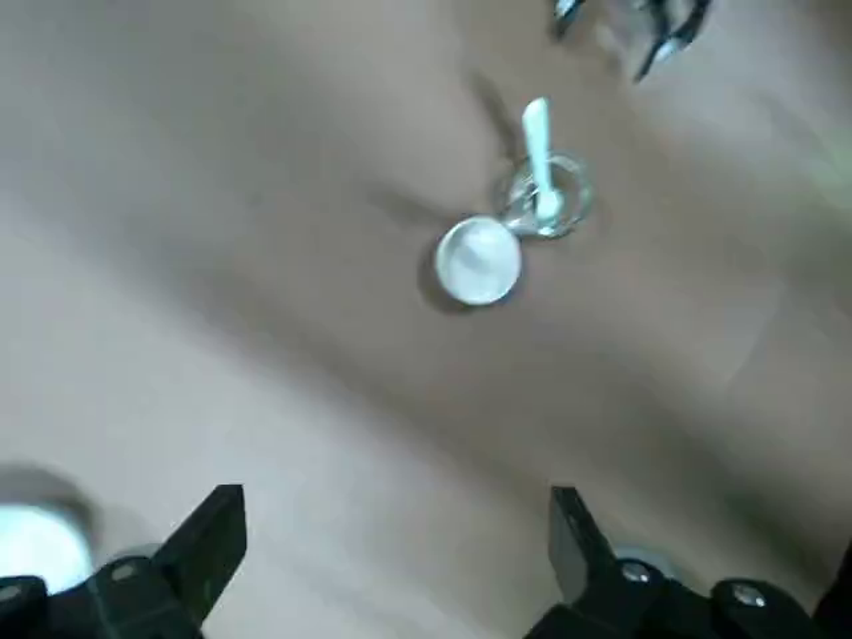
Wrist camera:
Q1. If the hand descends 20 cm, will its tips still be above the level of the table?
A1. yes

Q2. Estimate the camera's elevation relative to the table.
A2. around 49.2 cm

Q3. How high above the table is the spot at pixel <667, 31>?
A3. around 3.3 cm

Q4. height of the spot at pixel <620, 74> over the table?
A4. around 0.0 cm

